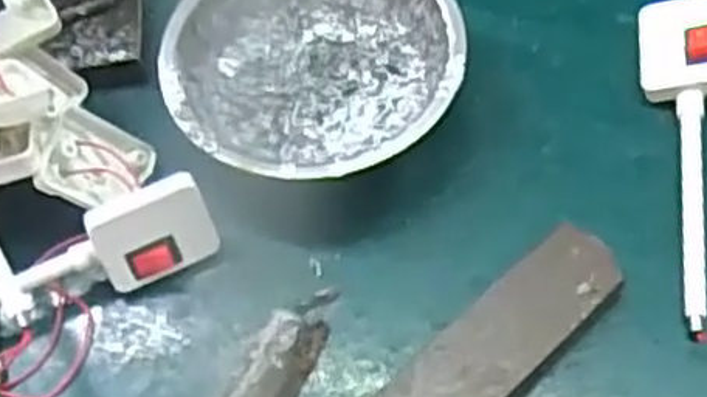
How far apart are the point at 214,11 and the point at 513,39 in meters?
0.138

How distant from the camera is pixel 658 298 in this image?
0.409 metres

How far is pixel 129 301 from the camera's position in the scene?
427 mm

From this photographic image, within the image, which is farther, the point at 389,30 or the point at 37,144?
the point at 389,30

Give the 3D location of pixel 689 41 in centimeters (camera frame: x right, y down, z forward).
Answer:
(14.5, -6.8, 44.7)

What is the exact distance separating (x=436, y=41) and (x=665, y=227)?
125 millimetres

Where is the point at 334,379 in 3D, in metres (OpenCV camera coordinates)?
(-0.008, 0.070, 0.402)

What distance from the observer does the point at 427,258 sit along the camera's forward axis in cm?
43.0

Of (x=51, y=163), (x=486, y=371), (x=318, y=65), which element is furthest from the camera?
(x=318, y=65)

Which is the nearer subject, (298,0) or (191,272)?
(191,272)

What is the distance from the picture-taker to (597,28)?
47.3cm

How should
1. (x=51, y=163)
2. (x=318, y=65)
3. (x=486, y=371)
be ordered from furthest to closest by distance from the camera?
(x=318, y=65) → (x=51, y=163) → (x=486, y=371)

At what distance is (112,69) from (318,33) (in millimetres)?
97

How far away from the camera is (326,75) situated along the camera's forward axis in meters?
0.469

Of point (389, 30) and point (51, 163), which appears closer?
point (51, 163)

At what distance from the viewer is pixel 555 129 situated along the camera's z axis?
449mm

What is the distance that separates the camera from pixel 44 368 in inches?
16.36

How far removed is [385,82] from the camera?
0.465 m

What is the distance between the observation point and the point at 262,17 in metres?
0.479

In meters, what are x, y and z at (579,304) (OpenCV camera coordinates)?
(0.086, 0.040, 0.396)

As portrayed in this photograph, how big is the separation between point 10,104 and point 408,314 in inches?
7.02

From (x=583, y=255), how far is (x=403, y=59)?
0.127 m

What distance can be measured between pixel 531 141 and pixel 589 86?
0.127ft
